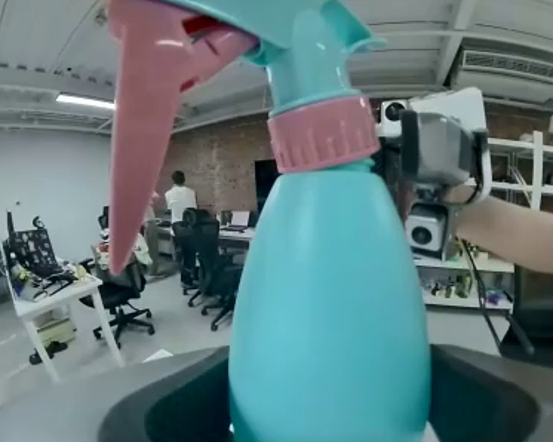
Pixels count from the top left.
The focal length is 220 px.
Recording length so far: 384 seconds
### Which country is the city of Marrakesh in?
Marrakesh is in Morocco.

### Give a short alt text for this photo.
Turquoise and pink spray bottle in an office

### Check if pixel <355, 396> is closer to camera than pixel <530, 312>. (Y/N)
Y.

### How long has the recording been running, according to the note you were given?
The recording has been running for 384 seconds.

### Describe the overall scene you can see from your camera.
A turquoise spray bottle with pink parts fills the foreground, with dark gripper fingers on either side of it. Behind it is an office or workshop with desks, black office chairs, white shelves and a brick wall. A person in a white top stands in the background, and someone's arm reaches in from the right near a camera-like device.

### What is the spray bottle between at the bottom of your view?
The spray bottle is between your two dark gripper fingers.

